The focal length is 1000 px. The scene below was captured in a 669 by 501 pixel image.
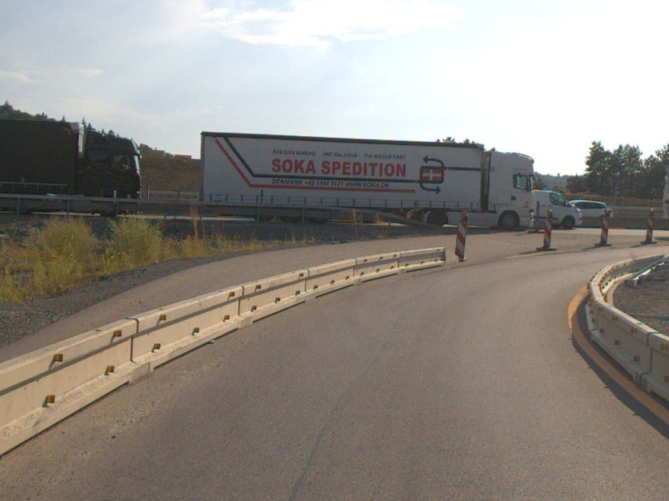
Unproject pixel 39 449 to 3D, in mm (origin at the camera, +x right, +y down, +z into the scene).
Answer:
(-1845, 1193, 6497)

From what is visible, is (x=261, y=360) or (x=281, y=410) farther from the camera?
(x=261, y=360)

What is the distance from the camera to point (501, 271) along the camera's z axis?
2714 cm

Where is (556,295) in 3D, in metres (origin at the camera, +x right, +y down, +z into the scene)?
(4.70, 0.90, 20.96)

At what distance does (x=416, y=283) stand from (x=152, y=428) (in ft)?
49.5

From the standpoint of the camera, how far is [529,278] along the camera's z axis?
25.4 meters

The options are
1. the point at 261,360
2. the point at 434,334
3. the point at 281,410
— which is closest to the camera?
the point at 281,410

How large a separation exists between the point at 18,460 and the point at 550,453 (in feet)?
10.9

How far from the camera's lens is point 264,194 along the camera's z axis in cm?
4749

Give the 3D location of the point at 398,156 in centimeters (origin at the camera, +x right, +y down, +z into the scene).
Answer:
(314, -437, 4861)

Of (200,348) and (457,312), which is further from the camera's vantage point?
(457,312)

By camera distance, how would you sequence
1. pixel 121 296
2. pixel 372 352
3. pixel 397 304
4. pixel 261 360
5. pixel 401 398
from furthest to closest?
1. pixel 397 304
2. pixel 121 296
3. pixel 372 352
4. pixel 261 360
5. pixel 401 398

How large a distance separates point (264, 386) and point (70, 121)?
39480 mm

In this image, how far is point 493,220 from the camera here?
163ft

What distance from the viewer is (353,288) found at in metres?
19.8

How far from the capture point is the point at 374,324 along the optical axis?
1390 centimetres

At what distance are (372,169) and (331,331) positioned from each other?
3583cm

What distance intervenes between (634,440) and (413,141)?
139 ft

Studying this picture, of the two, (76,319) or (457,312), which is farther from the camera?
(457,312)

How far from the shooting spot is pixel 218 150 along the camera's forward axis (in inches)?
1860

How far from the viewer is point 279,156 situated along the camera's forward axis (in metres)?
47.7

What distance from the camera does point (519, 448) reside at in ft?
21.9

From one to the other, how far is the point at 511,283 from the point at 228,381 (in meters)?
15.3
